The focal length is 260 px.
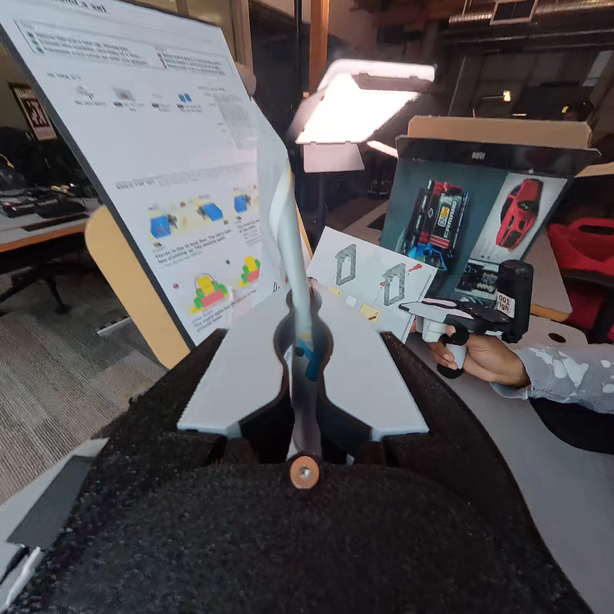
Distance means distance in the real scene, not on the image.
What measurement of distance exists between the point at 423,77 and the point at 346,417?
2.084ft

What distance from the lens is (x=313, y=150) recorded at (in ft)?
2.223

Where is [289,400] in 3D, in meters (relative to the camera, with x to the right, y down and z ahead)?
(-0.005, 0.028, 0.078)

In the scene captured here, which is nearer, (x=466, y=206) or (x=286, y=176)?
(x=286, y=176)

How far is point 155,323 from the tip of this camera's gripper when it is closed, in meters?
0.252

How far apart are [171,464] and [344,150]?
31.74 inches

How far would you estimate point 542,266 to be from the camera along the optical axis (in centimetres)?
89.2

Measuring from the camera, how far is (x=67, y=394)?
1246mm

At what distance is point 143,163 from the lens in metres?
0.312

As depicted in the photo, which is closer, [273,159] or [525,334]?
[273,159]

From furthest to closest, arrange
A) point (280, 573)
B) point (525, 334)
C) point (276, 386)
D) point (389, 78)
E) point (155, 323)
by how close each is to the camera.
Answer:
point (525, 334)
point (389, 78)
point (155, 323)
point (276, 386)
point (280, 573)

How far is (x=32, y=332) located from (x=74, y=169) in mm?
1260

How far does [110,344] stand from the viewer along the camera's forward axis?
4.949ft

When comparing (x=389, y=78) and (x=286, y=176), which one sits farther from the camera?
(x=389, y=78)

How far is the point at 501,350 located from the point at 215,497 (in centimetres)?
46.9

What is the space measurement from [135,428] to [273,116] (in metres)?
5.067

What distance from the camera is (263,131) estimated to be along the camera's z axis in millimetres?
114

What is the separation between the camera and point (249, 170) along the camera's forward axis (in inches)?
16.57

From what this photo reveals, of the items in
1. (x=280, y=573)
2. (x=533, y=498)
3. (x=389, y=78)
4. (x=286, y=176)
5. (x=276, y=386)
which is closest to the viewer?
(x=280, y=573)

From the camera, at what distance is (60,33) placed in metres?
0.270

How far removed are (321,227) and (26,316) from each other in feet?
6.847

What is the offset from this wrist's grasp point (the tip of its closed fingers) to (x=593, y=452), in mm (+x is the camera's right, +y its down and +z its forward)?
(480, 260, 280)

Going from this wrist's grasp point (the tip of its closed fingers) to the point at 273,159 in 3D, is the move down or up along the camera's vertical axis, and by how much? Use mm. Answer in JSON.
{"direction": "up", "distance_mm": 47}

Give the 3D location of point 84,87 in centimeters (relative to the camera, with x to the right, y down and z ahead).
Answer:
(-24.1, -23.9, 28.0)

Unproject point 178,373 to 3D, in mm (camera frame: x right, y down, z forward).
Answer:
(-39, 20, 78)

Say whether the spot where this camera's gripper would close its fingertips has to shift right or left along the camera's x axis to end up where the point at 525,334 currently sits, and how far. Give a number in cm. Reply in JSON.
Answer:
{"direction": "right", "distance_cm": 56.0}

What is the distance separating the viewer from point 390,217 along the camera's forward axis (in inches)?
20.85
